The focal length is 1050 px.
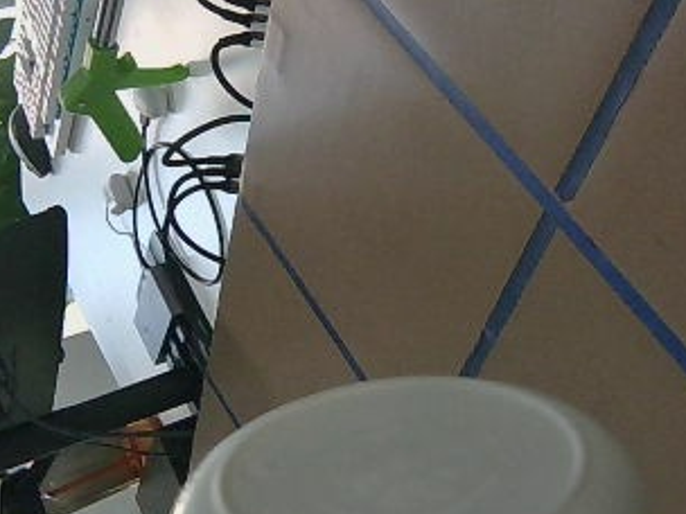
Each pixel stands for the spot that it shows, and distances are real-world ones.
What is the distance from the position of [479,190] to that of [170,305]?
26.39 inches

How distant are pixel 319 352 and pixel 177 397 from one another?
1.497 feet

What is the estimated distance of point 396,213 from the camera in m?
0.58

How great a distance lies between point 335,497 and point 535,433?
1.53 inches

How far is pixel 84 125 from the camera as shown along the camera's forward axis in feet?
4.20

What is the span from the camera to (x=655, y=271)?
16.69 inches

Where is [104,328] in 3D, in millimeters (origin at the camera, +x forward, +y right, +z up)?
(1472, -332, -99)

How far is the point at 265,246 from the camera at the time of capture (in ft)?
2.42

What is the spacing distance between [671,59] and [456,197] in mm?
162

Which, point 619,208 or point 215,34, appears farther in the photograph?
point 215,34

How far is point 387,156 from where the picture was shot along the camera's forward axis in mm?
568

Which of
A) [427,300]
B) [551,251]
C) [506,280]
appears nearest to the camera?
[551,251]

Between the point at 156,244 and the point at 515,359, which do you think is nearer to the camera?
the point at 515,359

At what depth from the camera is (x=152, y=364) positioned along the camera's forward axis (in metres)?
1.33

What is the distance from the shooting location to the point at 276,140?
0.67m

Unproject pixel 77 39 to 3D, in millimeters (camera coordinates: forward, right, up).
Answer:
(1142, -290, 239)

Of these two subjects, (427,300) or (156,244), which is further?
(156,244)

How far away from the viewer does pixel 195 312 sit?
3.628 feet

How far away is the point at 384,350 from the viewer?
638 millimetres

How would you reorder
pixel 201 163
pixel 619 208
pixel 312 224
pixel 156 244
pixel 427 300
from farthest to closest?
pixel 156 244, pixel 201 163, pixel 312 224, pixel 427 300, pixel 619 208

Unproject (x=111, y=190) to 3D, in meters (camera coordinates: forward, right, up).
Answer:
(1.192, -0.263, 0.076)

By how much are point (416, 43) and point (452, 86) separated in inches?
1.25

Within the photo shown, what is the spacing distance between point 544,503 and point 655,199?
27.4cm
